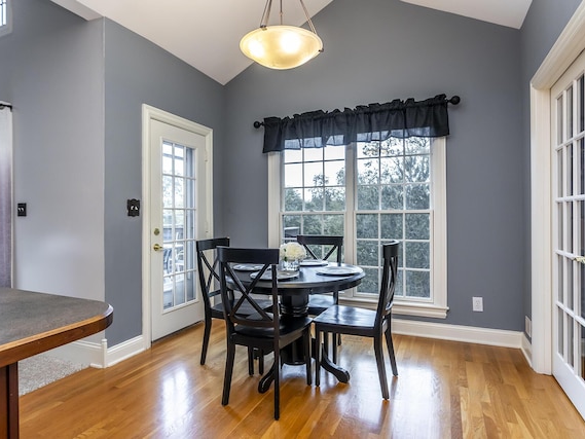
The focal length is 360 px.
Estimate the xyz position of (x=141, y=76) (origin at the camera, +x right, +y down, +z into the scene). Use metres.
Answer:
(-1.30, -1.23, 3.08)

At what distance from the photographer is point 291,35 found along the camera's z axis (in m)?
2.20

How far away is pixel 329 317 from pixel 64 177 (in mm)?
2393

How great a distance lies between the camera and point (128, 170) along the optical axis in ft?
9.70

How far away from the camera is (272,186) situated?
3961mm

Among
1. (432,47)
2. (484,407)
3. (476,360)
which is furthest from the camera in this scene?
(432,47)

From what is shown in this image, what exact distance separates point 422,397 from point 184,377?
5.24 ft

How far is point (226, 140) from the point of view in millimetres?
4205

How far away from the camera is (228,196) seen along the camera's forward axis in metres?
4.20

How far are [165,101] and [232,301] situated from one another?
2.03m

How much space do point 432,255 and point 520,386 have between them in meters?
1.25

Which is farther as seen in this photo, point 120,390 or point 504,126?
point 504,126

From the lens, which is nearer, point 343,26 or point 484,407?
point 484,407

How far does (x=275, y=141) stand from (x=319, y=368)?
2.37 m

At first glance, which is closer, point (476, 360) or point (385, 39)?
point (476, 360)

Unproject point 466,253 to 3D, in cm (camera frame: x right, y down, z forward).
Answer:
(156, 31, 319)

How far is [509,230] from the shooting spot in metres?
3.04

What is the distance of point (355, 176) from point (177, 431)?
2.66 meters

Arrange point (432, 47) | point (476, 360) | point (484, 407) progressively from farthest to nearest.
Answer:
point (432, 47), point (476, 360), point (484, 407)

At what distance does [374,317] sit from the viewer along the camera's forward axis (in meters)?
2.41

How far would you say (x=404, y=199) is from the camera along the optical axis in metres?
3.43

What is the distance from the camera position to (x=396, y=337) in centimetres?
330

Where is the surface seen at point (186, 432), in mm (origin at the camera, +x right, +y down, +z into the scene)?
(-557, 1121, 1880)
